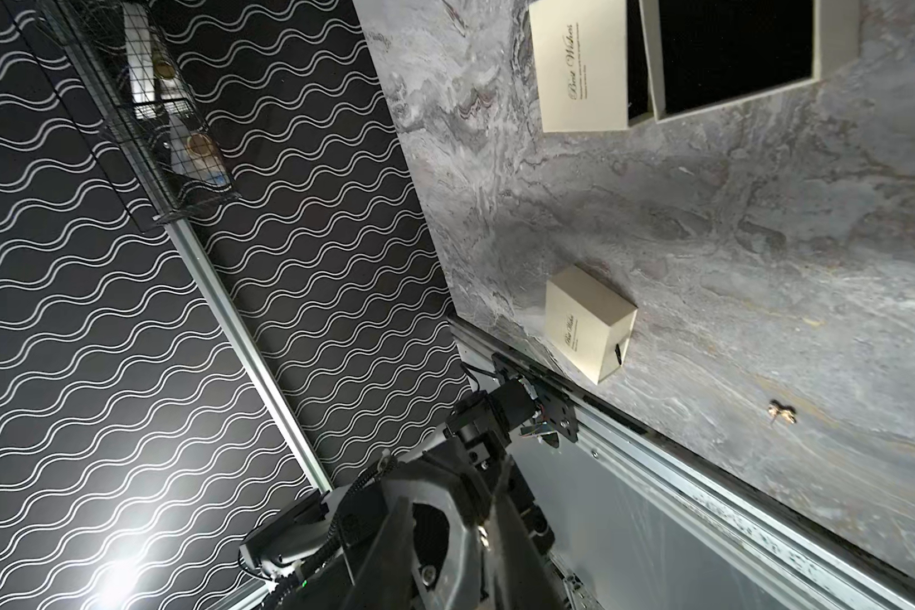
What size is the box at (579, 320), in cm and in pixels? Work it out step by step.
Physical span ≈ 9.0 cm
Edges: (546, 298), (626, 352)
Span in the image = √((626 − 546)² + (352 − 298)²) = 97 px
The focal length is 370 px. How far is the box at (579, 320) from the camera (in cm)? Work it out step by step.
Depth = focal length × physical span ÷ span in the image = 370 × 9.0 ÷ 97 = 34.3 cm
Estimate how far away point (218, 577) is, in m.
0.733
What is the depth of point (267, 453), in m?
0.730
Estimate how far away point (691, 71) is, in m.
0.195
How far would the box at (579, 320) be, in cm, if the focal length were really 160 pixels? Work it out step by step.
Depth = focal length × physical span ÷ span in the image = 160 × 9.0 ÷ 97 = 14.8 cm
